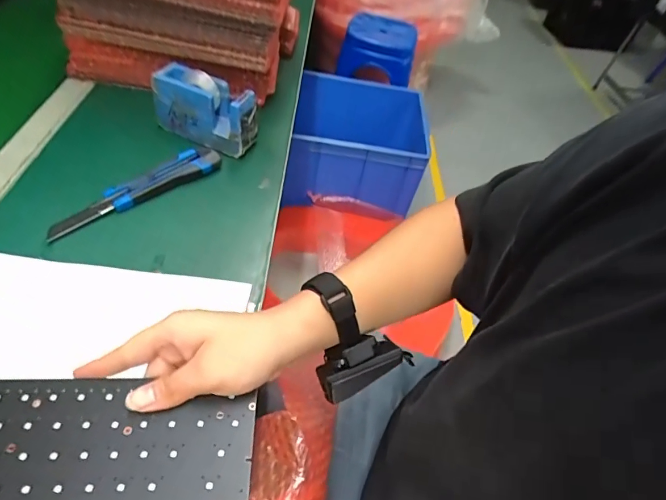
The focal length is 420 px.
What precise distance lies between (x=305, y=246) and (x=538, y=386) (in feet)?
3.848

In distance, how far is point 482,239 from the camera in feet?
1.164

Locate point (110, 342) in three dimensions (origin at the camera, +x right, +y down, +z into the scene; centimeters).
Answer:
(-22.1, 9.2, 42.0)

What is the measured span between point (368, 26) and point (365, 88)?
0.908 ft

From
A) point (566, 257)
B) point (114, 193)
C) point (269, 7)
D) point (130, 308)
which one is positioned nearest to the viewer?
point (566, 257)

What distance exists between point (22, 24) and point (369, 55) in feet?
3.844

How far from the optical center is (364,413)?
47.2 cm

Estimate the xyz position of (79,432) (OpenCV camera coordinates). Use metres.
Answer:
(-0.171, 0.123, 0.285)

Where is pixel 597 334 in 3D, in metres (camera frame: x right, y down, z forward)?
(0.125, 0.040, 0.200)

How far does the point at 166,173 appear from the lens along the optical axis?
0.511 metres

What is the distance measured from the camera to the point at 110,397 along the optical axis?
0.984 feet

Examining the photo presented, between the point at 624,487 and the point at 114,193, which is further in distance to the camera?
the point at 114,193

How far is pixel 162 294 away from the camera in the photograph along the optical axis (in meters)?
0.434

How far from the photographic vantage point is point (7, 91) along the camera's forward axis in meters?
0.724

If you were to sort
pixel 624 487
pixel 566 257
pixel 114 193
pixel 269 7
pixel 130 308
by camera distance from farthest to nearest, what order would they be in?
pixel 269 7, pixel 114 193, pixel 130 308, pixel 566 257, pixel 624 487

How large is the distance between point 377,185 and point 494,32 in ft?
5.717

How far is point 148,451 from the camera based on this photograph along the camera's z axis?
0.917ft

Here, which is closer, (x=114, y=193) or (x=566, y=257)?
(x=566, y=257)

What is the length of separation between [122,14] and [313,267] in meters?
1.010

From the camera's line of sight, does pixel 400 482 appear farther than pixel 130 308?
No

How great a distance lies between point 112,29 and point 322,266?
851mm

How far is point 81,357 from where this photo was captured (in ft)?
1.347

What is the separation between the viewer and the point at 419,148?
6.003ft
